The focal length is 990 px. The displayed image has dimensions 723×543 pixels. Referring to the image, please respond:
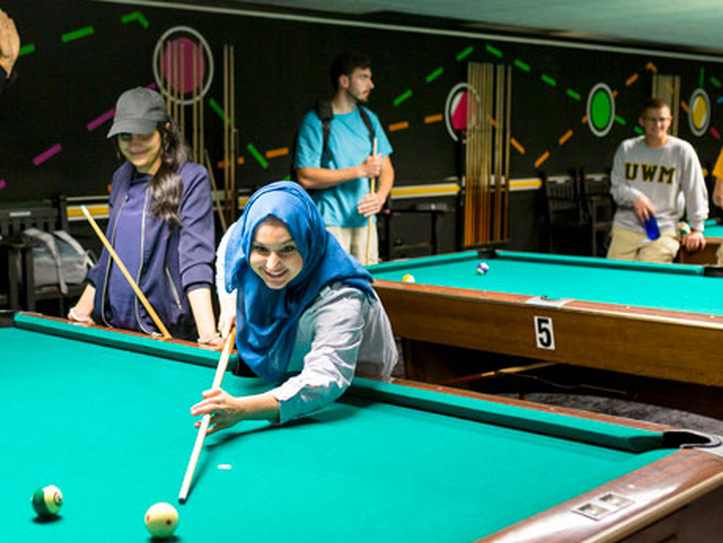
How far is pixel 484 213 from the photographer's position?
9.10m

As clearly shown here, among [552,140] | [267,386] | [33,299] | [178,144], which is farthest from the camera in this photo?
[552,140]

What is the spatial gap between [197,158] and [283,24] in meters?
1.37

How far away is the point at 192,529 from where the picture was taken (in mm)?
1423

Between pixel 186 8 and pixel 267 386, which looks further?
pixel 186 8

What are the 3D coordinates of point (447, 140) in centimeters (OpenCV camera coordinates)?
(75, -114, 878)

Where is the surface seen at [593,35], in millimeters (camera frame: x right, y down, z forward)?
(2155, -2204, 9468)

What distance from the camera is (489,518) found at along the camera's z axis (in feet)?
4.87

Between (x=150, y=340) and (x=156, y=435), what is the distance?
79cm

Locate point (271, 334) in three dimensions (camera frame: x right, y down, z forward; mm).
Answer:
(-210, 146, 2295)

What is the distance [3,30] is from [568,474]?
3898 mm

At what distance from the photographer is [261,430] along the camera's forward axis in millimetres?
1988

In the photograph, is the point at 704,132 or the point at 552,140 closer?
the point at 552,140

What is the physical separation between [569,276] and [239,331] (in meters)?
2.43

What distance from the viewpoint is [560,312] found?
3369 millimetres

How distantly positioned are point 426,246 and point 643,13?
7.81 feet

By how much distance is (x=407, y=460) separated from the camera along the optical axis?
1766mm

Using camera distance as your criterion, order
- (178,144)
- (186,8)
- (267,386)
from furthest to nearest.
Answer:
(186,8), (178,144), (267,386)

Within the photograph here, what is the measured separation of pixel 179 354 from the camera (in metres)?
2.54

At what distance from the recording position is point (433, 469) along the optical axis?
1712mm

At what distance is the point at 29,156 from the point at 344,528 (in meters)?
4.94

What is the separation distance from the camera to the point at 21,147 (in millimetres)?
5794

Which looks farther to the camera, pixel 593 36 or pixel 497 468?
pixel 593 36
